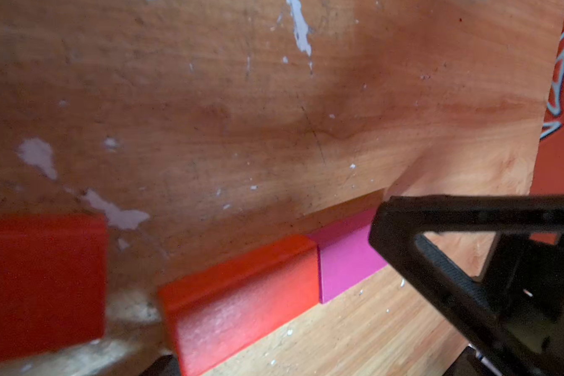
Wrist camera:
Where along the depth axis is the longer red block seen at 8,278, counting from the camera?
Options: 35 mm | 60 mm
60 mm

how wide would u say the orange block seen at 232,303 is
Options: 58 mm | 16 mm | 30 mm | 8 mm
30 mm

Measure the orange block seen at 232,303 for me, longest side.
Options: 32 mm | 57 mm | 11 mm | 19 mm
57 mm

